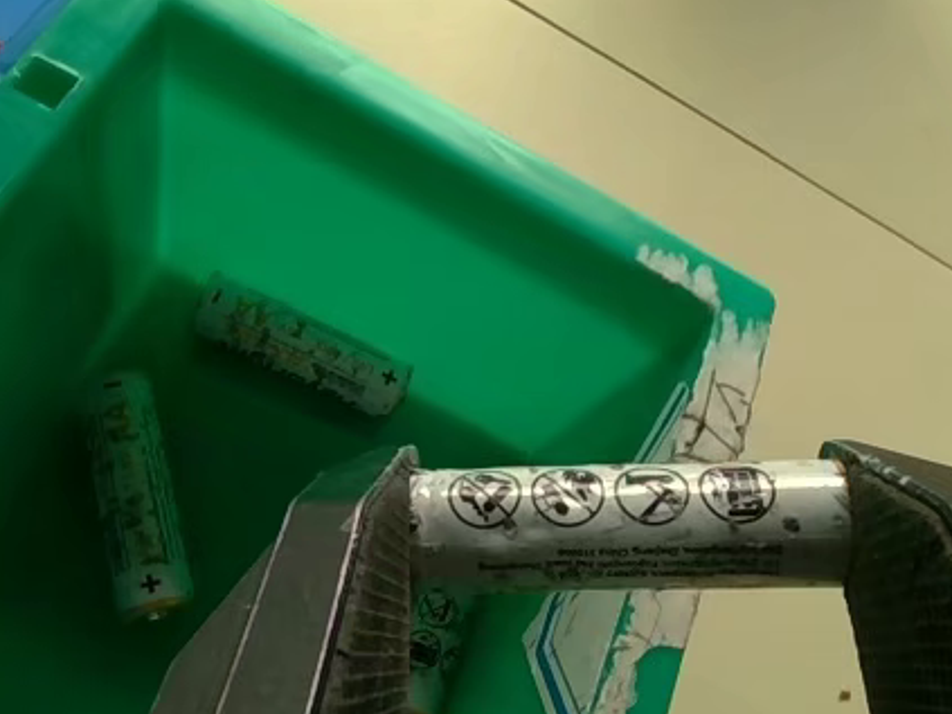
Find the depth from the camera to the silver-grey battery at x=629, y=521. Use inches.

3.7 in

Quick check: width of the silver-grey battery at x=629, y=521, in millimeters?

13 mm

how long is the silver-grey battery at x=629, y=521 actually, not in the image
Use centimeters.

4.6 cm

